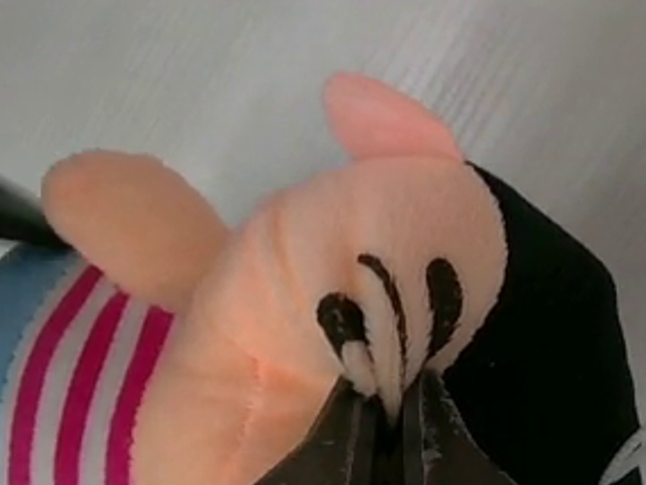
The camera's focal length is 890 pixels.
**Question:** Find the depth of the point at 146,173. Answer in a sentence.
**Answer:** The point at 146,173 lies at roughly 186 millimeters from the camera.

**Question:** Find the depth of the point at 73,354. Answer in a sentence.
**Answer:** The point at 73,354 lies at roughly 179 millimeters from the camera.

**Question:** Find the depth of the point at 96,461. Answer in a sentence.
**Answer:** The point at 96,461 lies at roughly 171 millimeters from the camera.

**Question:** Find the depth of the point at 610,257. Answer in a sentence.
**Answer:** The point at 610,257 lies at roughly 252 millimeters from the camera.

